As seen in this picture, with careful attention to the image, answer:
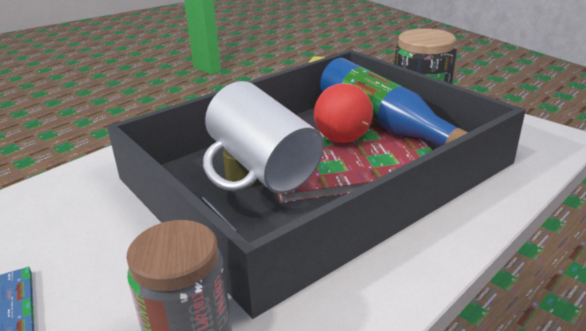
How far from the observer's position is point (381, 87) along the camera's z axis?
0.686m

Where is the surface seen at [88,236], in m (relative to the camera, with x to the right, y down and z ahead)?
(-0.221, 0.077, 0.558)

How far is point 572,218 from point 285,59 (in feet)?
5.641

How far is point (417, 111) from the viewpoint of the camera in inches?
25.71

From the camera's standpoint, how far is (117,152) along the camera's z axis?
2.032 ft

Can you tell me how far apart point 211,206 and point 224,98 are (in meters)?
0.123

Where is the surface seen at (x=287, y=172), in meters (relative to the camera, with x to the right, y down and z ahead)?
(-0.007, 0.008, 0.577)

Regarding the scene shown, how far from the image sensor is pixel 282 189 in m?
0.552

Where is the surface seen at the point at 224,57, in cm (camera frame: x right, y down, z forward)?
(-38.3, -60.4, 289.8)

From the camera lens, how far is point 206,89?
2.514m

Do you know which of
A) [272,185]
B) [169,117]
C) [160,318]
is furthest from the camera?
[169,117]

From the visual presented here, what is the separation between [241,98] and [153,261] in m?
0.241

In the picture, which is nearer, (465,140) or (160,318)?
(160,318)

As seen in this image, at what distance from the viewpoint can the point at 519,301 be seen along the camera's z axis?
50.89 inches

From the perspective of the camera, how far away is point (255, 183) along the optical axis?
626 mm

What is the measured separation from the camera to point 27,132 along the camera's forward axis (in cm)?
218.5

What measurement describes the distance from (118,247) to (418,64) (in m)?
0.484

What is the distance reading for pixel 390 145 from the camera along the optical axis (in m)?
0.675

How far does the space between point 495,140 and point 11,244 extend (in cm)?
54.9

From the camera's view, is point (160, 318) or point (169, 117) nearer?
point (160, 318)

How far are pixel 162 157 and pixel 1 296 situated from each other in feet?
0.847

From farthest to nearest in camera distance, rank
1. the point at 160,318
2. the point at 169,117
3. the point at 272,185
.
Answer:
the point at 169,117 > the point at 272,185 > the point at 160,318
